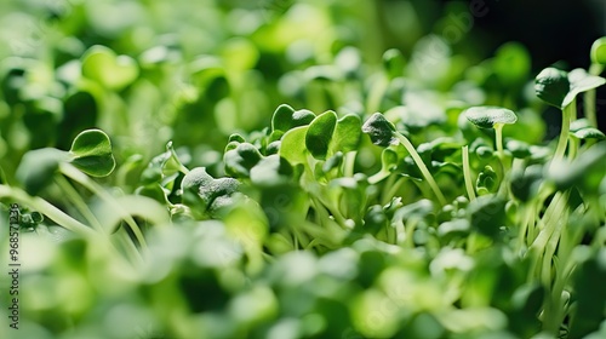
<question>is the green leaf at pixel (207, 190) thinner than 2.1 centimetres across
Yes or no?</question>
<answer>Yes.</answer>
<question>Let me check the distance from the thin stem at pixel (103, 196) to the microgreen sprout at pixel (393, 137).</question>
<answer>5.9 centimetres.</answer>
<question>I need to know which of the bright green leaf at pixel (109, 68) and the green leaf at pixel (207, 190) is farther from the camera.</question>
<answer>The bright green leaf.</answer>
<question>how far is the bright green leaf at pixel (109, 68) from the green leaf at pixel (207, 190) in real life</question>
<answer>8.0 centimetres.</answer>
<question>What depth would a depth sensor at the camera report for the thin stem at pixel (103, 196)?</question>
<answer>23.5 centimetres.</answer>
